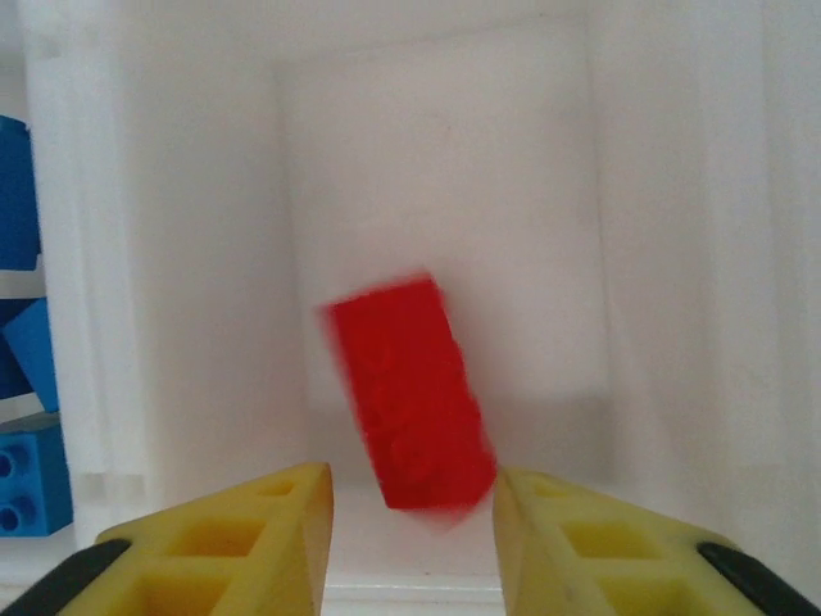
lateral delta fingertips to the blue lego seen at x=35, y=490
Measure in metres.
0.112 metres left, approximately.
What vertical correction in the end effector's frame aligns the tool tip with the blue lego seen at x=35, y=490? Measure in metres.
You'd move 0.043 metres down.
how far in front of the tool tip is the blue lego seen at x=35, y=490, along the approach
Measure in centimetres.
Around 3.8 centimetres to go.
